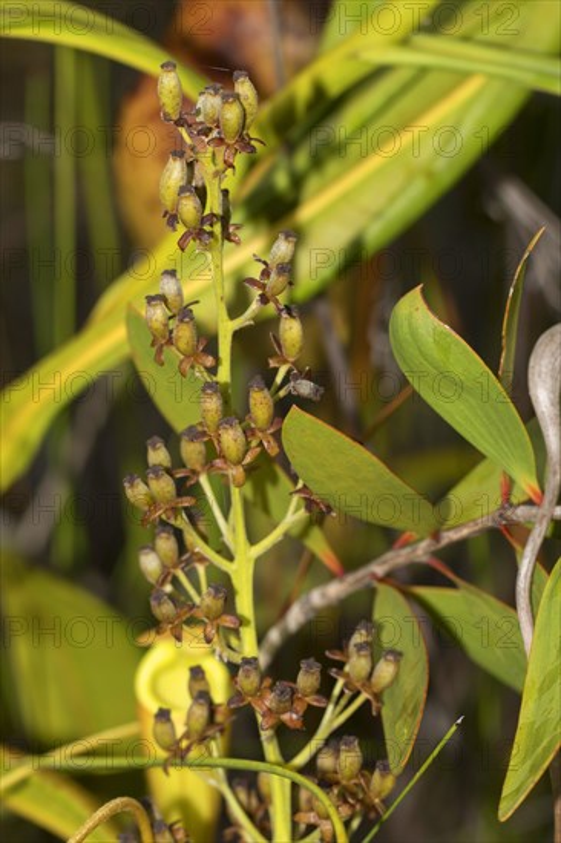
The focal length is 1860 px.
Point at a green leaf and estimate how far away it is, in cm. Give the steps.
Pixel: (460, 388)
Opposite edges: (396, 305), (538, 498)
Size in the image = sqrt((538 - 396)^2 + (498 - 305)^2) = 240 px
Real size ≈ 3.7 cm
Distance from the camera = focal length * real size / size in the image = 1860 * 3.7 / 240 = 28.7 cm
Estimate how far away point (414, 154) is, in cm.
37.4
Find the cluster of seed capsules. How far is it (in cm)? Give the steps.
Pixel: (204, 138)
Opposite edges: (183, 249), (213, 85)
Size in the image = sqrt((213 - 183)^2 + (249 - 85)^2) = 167 px
Real size ≈ 2.6 cm
Distance from the camera = focal length * real size / size in the image = 1860 * 2.6 / 167 = 29.0 cm
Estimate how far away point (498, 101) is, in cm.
37.7
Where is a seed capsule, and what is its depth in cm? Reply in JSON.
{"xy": [172, 180], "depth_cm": 28.7}
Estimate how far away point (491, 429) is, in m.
0.292
